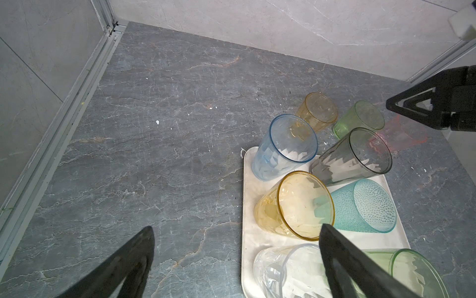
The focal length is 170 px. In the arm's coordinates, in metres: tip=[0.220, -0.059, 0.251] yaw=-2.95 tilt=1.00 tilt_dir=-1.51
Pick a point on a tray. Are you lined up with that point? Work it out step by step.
Tray: at (256, 239)
Spot straight below the gripper: (209, 241)
Offset right in the image ≈ 0.089 m
Offset up in the image ≈ 0.003 m
Image right, in the arm's axes = (cos(yaw), sin(yaw)) = (cos(-2.95), sin(-2.95)) = (-0.982, -0.190)
Image up, in the arm's axes = (-sin(yaw), cos(yaw)) = (0.190, -0.982)
Move = offset right · image right + offset up · image up = 0.089 · (-0.982, -0.190) + 0.003 · (0.190, -0.982) = (-0.087, -0.020) m
Goal = tip + move = (0.220, -0.059) + (-0.087, -0.020) = (0.133, -0.079) m
Length of the move = √((-0.087)² + (-0.020)²) = 0.089 m
Lined up (within 0.02 m)? 0.089 ≥ 0.02, so no
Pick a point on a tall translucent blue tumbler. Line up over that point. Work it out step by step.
Tall translucent blue tumbler: at (280, 156)
Spot straight below the gripper: (209, 241)
Offset right in the image ≈ 0.090 m
Offset up in the image ≈ 0.104 m
Image right, in the arm's axes = (cos(yaw), sin(yaw)) = (cos(-2.95), sin(-2.95)) = (-0.982, -0.190)
Image up, in the arm's axes = (-sin(yaw), cos(yaw)) = (0.190, -0.982)
Move = offset right · image right + offset up · image up = 0.090 · (-0.982, -0.190) + 0.104 · (0.190, -0.982) = (-0.069, -0.119) m
Goal = tip + move = (0.220, -0.059) + (-0.069, -0.119) = (0.151, -0.178) m
Length of the move = √((-0.069)² + (-0.119)²) = 0.138 m
Lined up to begin with (within 0.02 m)? 0.138 ≥ 0.02, so no
